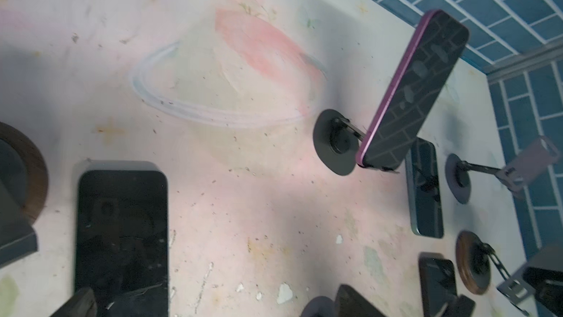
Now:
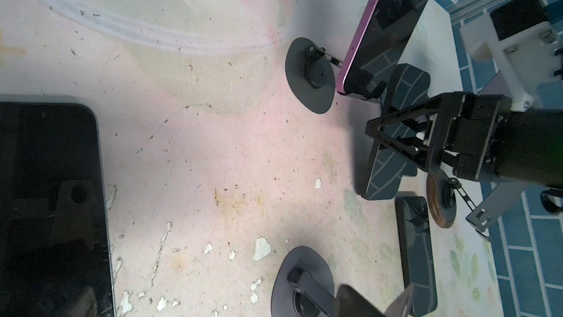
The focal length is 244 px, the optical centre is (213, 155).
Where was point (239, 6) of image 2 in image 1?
[276, 86]
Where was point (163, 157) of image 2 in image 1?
[210, 210]
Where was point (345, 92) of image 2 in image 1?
[364, 165]
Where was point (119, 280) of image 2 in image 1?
[173, 305]
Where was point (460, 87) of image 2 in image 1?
[498, 148]
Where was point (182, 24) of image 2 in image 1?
[230, 105]
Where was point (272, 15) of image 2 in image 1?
[303, 91]
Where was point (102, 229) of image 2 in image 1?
[165, 265]
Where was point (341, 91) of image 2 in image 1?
[360, 164]
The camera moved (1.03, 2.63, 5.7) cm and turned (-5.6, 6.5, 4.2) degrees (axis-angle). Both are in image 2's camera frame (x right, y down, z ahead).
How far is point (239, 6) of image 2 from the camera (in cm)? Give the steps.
In image 1: (276, 86)
Lens distortion: small, but non-square pixels can throw off triangulation
Depth ≈ 24.8 cm
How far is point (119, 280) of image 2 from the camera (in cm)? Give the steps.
In image 1: (173, 305)
Lens distortion: small, but non-square pixels can throw off triangulation
Depth ≈ 16.0 cm
